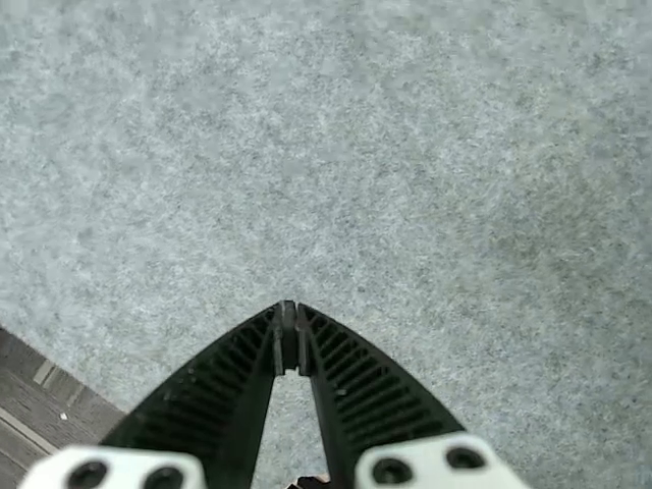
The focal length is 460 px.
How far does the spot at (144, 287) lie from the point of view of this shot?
10.5 inches

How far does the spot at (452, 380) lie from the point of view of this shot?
10.4 inches

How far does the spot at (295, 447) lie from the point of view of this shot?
10.9 inches

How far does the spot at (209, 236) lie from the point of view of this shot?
10.2 inches

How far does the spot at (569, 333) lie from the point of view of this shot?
10.0 inches

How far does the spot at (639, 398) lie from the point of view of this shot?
10.1 inches

